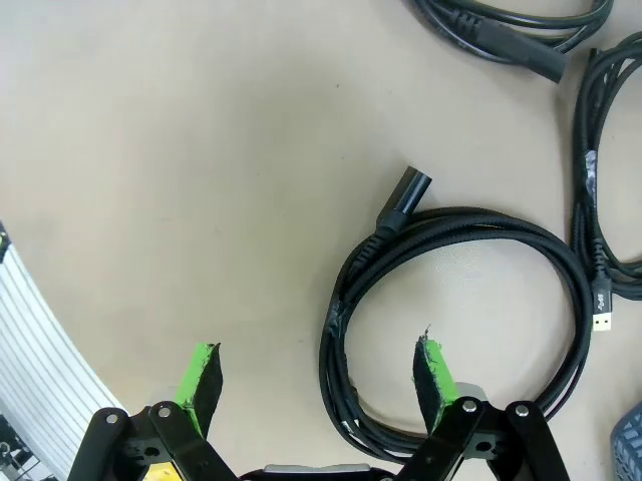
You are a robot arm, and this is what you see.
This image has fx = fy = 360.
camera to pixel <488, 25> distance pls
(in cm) Pixel <488, 25> sits about 13.2 cm away.
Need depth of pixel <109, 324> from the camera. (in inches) Roughly 8.4 in.
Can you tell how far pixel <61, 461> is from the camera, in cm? The camera is 47.0 cm from pixel <61, 461>.
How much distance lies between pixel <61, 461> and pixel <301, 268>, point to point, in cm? That's roughly 68.0 cm.
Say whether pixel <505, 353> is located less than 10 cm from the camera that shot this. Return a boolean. false
